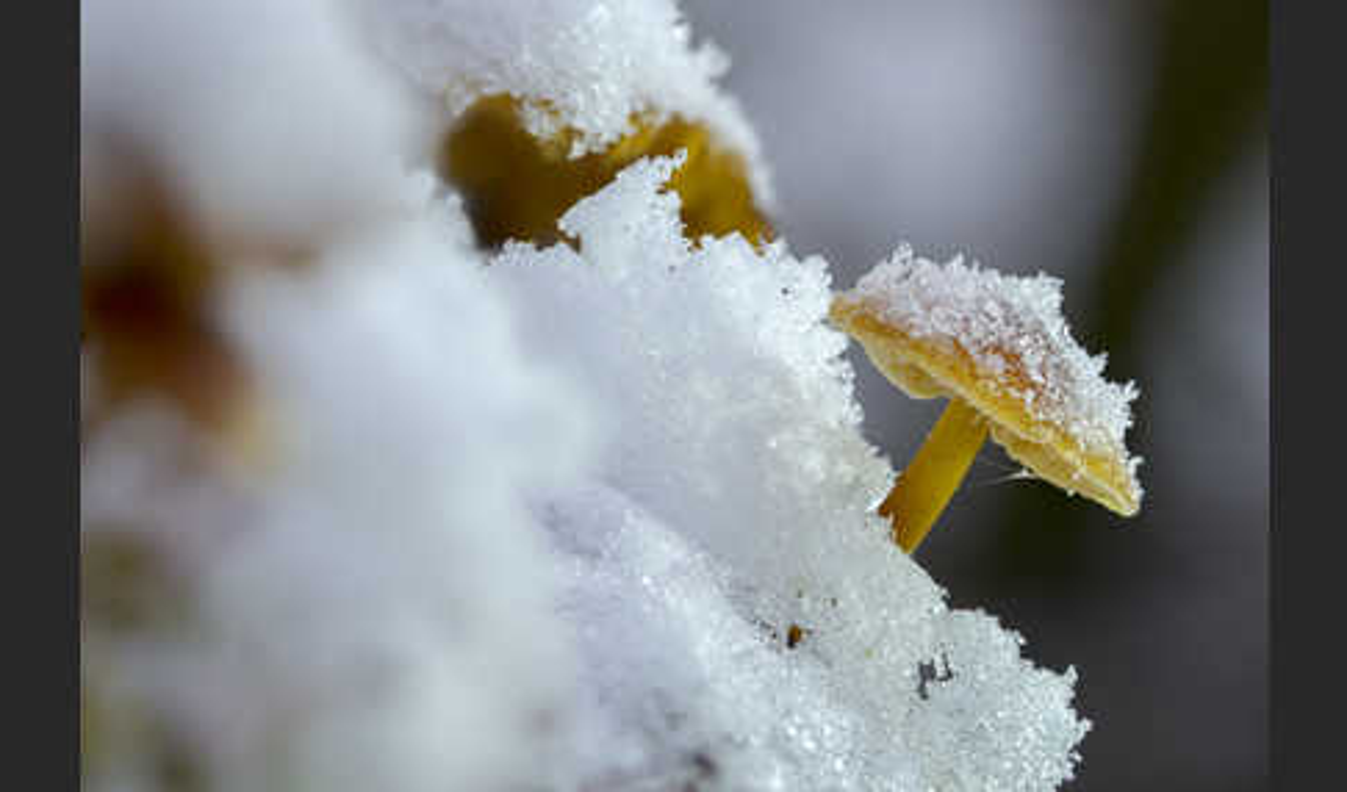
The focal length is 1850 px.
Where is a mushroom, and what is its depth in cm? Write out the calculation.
Pixel: (990, 383)
Edges: (863, 278), (1137, 508)
Apparent size = √((1137 - 863)² + (508 - 278)²) = 358 px
Physical size ≈ 2.0 cm
Depth = focal length · physical size / apparent size = 1850 · 2.0 / 358 = 10.3 cm
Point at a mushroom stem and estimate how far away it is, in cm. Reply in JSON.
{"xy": [935, 474], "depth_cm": 10.4}
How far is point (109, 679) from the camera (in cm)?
6.5
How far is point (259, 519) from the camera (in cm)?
6.5
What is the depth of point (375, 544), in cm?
6.5
